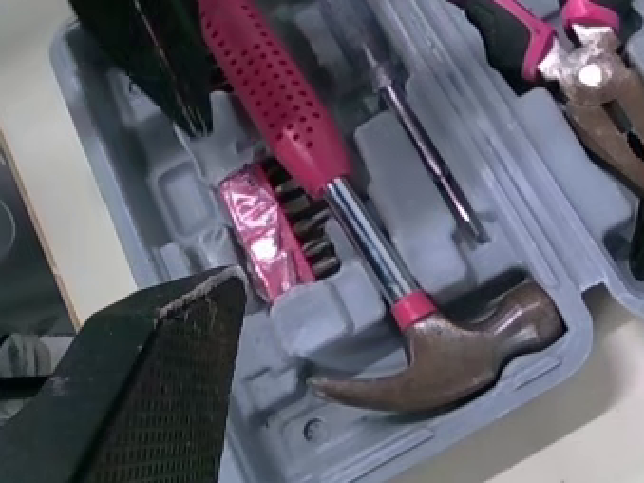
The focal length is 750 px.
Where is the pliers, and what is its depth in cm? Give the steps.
Position in the image: (612, 109)
Endpoints: (508, 79), (630, 5)
Apparent size = sqrt((630 - 508)^2 + (79 - 5)^2) = 143 px
Real size ≈ 4.7 cm
Distance from the camera = focal length * real size / apparent size = 750 * 4.7 / 143 = 24.7 cm
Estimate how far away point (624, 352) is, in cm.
22.6
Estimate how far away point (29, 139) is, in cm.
28.3
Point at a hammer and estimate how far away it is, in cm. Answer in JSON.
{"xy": [456, 360], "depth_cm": 21.9}
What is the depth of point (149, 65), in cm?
22.4
